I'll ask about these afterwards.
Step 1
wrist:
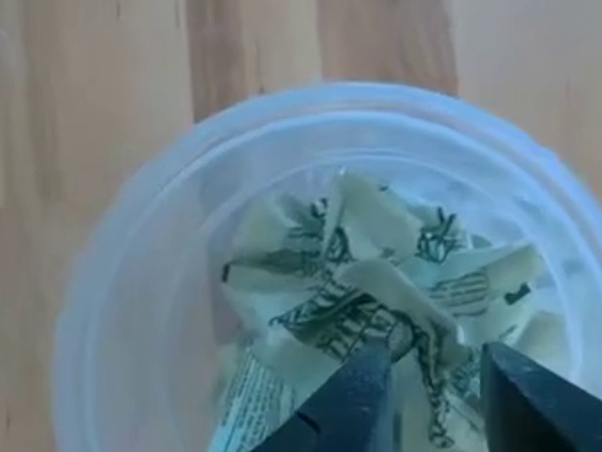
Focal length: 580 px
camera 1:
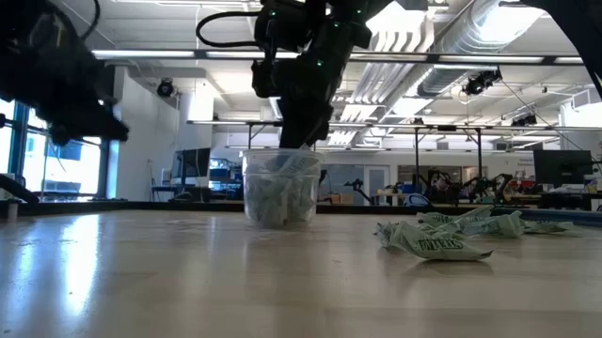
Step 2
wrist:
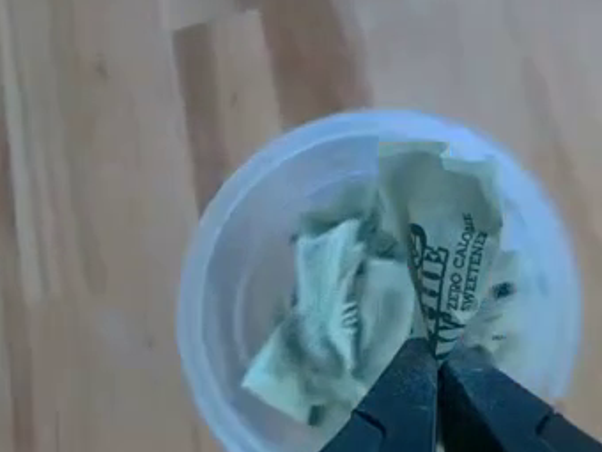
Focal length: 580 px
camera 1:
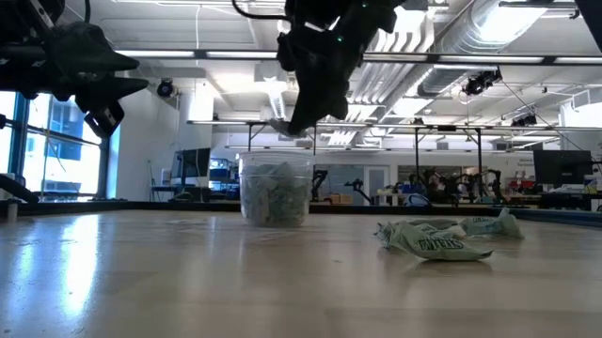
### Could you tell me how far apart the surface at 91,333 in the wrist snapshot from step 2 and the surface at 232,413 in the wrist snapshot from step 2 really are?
Around 5 inches, point to point.

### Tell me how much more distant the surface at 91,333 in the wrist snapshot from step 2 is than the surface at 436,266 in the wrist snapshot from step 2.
Looks like 7 inches.

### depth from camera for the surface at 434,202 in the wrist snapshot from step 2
4 inches or so.

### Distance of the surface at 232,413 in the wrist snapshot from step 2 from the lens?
It's roughly 6 inches from the lens.

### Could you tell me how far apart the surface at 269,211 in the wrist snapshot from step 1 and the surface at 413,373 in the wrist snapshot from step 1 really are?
Just about 2 inches.

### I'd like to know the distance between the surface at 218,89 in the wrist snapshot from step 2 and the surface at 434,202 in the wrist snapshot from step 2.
It's about 8 inches.

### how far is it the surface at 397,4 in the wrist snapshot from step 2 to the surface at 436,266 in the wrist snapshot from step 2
About 8 inches.

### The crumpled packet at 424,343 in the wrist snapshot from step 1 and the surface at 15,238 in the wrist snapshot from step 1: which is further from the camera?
The surface at 15,238 in the wrist snapshot from step 1, by depth.

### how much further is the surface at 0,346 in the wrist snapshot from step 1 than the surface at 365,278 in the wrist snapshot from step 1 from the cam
The surface at 0,346 in the wrist snapshot from step 1 is 3 inches farther back.

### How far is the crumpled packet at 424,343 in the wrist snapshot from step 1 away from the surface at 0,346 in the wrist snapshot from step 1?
They're about 6 inches apart.

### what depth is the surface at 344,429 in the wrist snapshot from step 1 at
The camera is 3 inches from the surface at 344,429 in the wrist snapshot from step 1.

